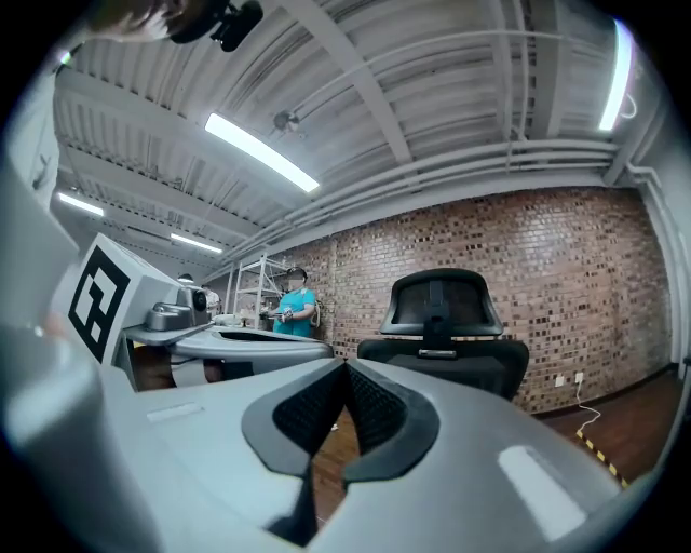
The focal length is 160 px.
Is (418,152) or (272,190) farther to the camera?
(272,190)

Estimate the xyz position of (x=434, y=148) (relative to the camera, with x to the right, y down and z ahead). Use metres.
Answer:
(0.988, -1.489, 1.443)

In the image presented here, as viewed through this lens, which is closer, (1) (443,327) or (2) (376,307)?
(1) (443,327)

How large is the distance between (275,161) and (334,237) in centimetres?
135.9

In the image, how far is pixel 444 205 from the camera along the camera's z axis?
1.609 meters

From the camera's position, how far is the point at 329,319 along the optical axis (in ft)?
7.049

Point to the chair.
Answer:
(443,324)

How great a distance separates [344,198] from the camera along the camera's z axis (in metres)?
2.047

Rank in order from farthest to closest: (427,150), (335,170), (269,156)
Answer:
(335,170) → (427,150) → (269,156)

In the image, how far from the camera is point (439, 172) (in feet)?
4.401

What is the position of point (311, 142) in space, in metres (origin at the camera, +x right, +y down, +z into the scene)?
(-0.405, -1.512, 1.474)

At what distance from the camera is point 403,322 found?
0.467 metres

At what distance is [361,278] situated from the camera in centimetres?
201.9

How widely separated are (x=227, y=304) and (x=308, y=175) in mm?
4256

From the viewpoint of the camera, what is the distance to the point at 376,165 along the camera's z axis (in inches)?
70.63

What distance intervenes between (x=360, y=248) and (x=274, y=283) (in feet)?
6.201

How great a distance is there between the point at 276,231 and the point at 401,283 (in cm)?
278.0

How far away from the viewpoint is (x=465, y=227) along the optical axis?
144.6 cm
